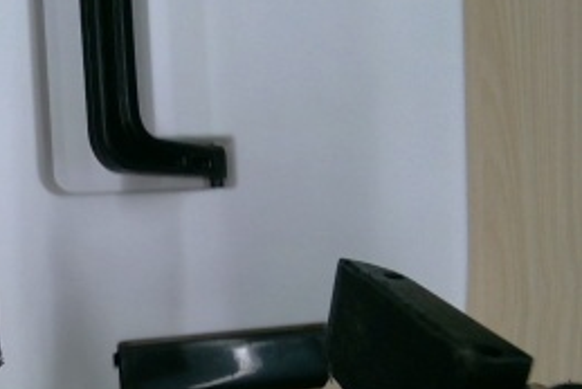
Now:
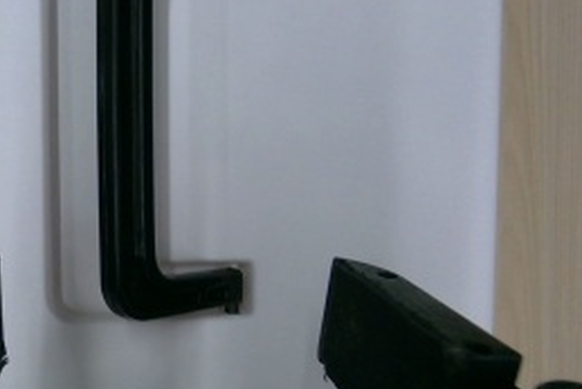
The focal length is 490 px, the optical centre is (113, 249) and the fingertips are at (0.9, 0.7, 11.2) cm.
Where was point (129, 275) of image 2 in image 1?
[116, 135]
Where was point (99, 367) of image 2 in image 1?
[92, 240]
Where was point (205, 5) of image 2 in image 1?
out of view
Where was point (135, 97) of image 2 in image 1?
out of view
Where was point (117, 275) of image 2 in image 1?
[105, 135]
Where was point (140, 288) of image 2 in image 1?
[128, 143]
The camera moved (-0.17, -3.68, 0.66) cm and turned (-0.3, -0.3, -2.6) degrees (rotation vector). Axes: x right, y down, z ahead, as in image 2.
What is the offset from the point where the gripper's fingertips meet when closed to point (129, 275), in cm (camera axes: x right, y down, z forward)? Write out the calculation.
Match in image 1: (116, 135)
Lens distortion: small
Corrected for the turn = (116, 135) rotated by (0.3, 0.3, 2.6) degrees = (124, 133)
Parallax in y = 133 − 275 = -142 px
Pixels from centre = 133 − 249 = -116 px
Depth = (focal length × move down − pixels from centre × move ahead) ÷ parallax = (490 × (-3.68) − (-116) × 0.66) ÷ (-142) = (-1803.2 − (-76.56)) ÷ (-142) = -1726.64 ÷ (-142) = 12.2 cm
Right of the camera = (x − centre x) × depth ÷ focal length = (129 − 113) × 12.2 ÷ 490 = 0.4 cm
Down from the camera = (y − centre y) × depth ÷ focal length = (275 − 249) × 12.2 ÷ 490 = 0.6 cm
Offset = (right, down, depth) − fingertips = (0.4, 0.6, 12.2) − (0.9, 0.7, 11.2) = (-0.5, -0.1, 1.0) cm
Between the fingers? maybe
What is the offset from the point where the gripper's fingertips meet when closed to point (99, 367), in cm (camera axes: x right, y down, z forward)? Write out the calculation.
Match in image 1: (92, 240)
Lens distortion: small
Corrected for the turn = (92, 240) rotated by (0.3, 0.3, 2.6) degrees = (95, 237)
Parallax in y = 237 − 367 = -130 px
Pixels from centre = 237 − 249 = -12 px
Depth = (focal length × move down − pixels from centre × move ahead) ÷ parallax = (490 × (-3.68) − (-12) × 0.66) ÷ (-130) = (-1803.2 − (-7.92)) ÷ (-130) = -1795.28 ÷ (-130) = 13.8 cm
Right of the camera = (x − centre x) × depth ÷ focal length = (99 − 113) × 13.8 ÷ 490 = -0.4 cm
Down from the camera = (y − centre y) × depth ÷ focal length = (367 − 249) × 13.8 ÷ 490 = 3.3 cm
Offset = (right, down, depth) − fingertips = (-0.4, 3.3, 13.8) − (0.9, 0.7, 11.2) = (-1.3, 2.6, 2.6) cm
Between the fingers? no
